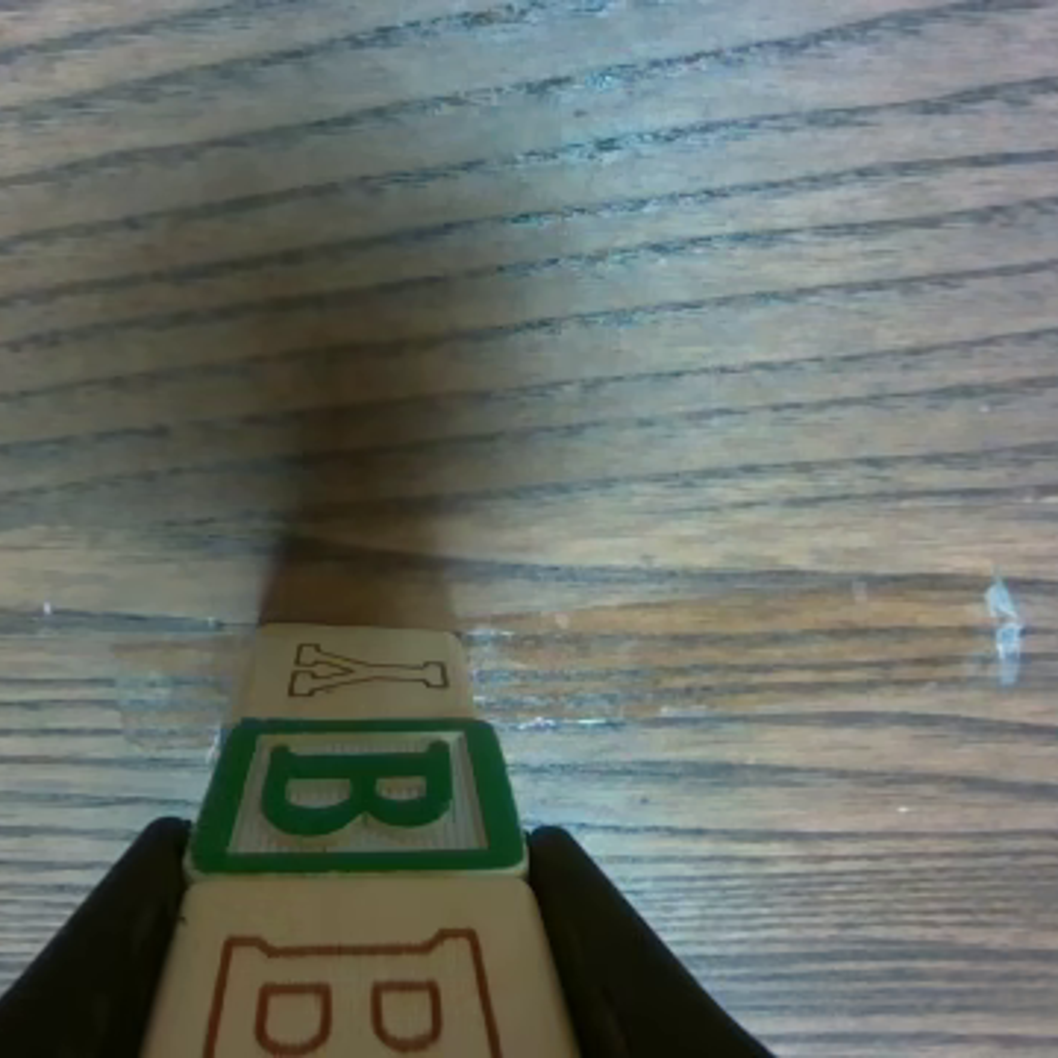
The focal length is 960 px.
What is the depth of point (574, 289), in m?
0.126
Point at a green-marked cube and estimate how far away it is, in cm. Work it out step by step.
Pixel: (342, 794)
Edges: (206, 798), (509, 795)
Apparent size = sqrt((509 - 206)^2 + (798 - 795)^2) = 303 px
Actual size ≈ 2.9 cm
Distance from the camera = focal length * actual size / apparent size = 960 * 2.9 / 303 = 9.2 cm
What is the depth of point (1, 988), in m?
0.156
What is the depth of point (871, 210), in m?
0.123
